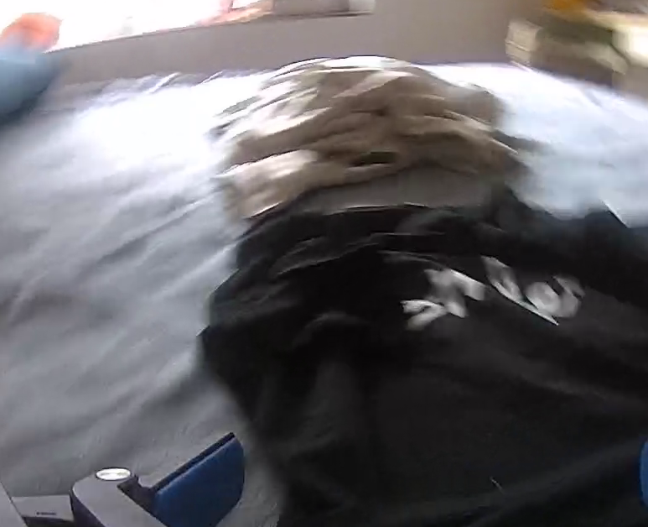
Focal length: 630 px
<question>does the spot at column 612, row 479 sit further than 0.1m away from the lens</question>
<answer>Yes</answer>
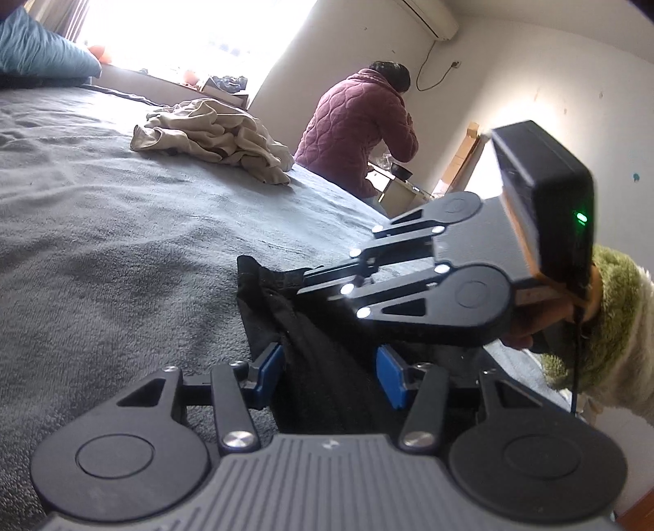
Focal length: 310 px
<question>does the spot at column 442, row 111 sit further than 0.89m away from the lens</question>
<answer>Yes</answer>
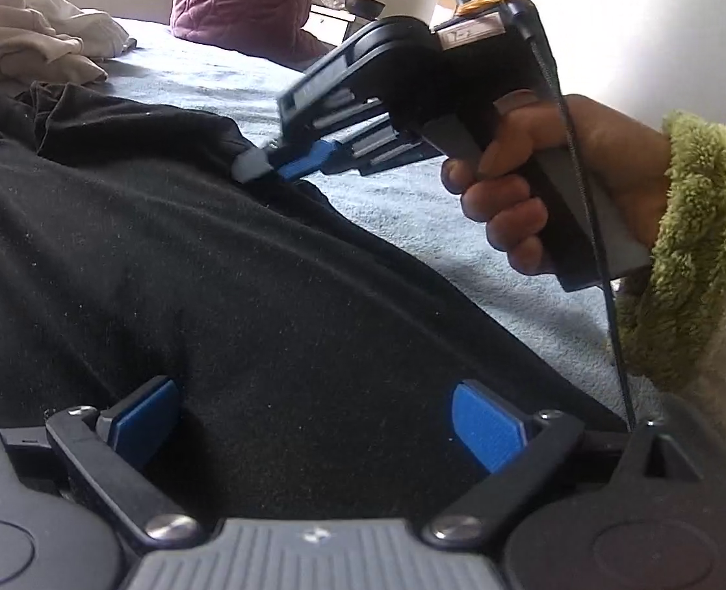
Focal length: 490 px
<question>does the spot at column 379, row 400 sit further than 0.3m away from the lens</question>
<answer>No</answer>
